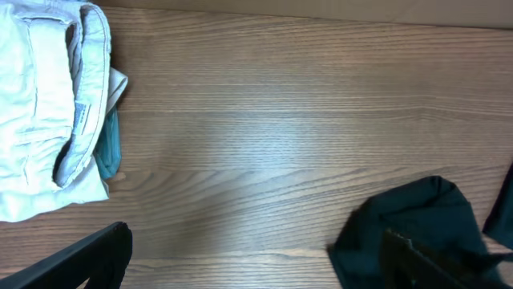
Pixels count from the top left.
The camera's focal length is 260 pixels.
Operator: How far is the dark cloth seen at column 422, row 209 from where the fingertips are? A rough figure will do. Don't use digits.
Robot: four hundred twenty-six millimetres
